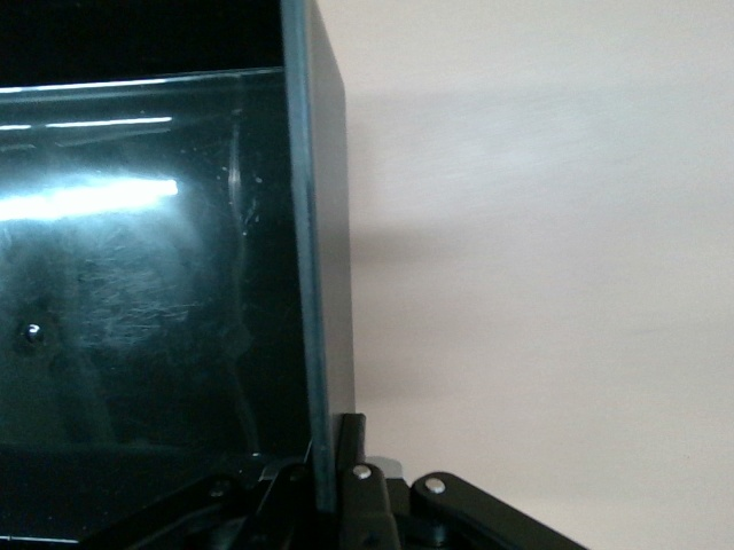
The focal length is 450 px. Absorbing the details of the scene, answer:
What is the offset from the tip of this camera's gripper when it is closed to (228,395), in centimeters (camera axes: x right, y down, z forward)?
(-5.4, -0.5, 3.9)

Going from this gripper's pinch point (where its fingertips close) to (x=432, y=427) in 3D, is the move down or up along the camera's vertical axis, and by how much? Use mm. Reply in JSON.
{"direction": "down", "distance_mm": 37}

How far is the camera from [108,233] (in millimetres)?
194

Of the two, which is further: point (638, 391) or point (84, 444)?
point (638, 391)

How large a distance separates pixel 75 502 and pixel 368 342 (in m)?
0.172

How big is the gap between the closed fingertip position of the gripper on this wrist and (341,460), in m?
0.039

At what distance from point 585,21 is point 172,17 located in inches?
8.52

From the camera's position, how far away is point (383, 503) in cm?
10.1

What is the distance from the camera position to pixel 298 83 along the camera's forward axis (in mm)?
87

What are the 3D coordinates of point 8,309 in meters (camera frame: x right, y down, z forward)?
(-0.170, 0.016, 0.206)

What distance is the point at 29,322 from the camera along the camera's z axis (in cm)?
20.6

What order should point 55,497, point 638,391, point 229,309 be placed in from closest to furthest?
point 229,309, point 55,497, point 638,391

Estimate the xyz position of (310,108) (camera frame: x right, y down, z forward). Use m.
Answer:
(-0.012, -0.034, 0.089)

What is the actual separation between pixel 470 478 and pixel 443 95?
23.9 cm

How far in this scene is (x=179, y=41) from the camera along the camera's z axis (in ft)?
0.479

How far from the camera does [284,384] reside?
0.656ft

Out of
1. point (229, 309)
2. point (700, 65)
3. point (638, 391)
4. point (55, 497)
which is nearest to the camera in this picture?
point (229, 309)

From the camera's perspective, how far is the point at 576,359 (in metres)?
0.270

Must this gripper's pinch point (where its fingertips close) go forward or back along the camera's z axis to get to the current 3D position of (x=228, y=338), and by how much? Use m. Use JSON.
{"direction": "forward", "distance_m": 0.034}

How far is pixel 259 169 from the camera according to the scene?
183mm

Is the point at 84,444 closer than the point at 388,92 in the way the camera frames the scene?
Yes

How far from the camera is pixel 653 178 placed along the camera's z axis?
0.249m

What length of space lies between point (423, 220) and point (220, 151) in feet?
0.409

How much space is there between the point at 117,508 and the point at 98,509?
0.010 metres

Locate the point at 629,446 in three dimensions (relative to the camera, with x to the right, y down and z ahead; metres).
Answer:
(0.163, 0.107, 0.276)

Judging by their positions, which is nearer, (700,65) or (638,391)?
(700,65)
